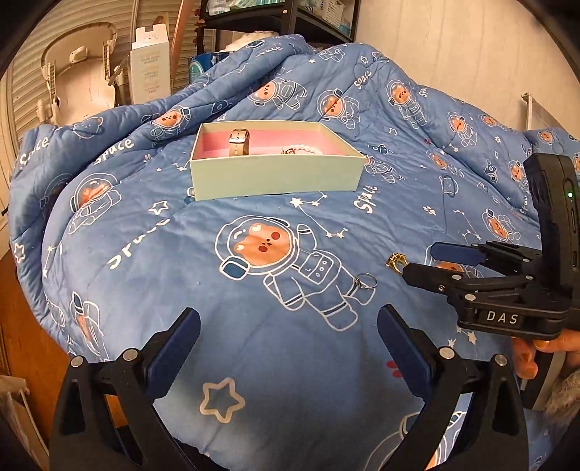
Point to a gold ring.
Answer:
(396, 261)

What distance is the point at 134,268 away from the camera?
0.143 meters

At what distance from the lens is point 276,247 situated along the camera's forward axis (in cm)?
18.4

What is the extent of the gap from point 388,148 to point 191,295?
18.58 inches

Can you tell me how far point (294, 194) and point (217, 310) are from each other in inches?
6.29

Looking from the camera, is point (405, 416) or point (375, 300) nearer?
point (405, 416)

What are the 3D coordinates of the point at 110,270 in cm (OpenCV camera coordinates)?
(-14.6, 2.1, 13.7)

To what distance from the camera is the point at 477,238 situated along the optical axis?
0.247 meters

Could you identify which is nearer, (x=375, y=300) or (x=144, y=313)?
(x=144, y=313)

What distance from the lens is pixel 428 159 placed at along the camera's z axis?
1.383 ft

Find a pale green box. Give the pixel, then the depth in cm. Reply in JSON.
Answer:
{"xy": [275, 177], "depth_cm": 23.0}

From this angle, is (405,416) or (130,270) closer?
(405,416)

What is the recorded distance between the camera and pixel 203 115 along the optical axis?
34.5cm

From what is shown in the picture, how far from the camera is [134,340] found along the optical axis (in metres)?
0.108

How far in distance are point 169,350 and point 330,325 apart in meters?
0.099

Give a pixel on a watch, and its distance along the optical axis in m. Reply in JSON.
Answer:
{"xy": [239, 141], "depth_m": 0.232}

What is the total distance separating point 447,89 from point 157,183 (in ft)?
4.937

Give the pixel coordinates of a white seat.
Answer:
(79, 72)

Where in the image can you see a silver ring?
[364, 282]

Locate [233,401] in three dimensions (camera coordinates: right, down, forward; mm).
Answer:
(-30, 85, 95)

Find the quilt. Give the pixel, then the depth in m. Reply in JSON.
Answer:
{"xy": [145, 253], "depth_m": 0.155}

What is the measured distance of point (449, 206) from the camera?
0.959ft

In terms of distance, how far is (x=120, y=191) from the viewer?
0.210 metres
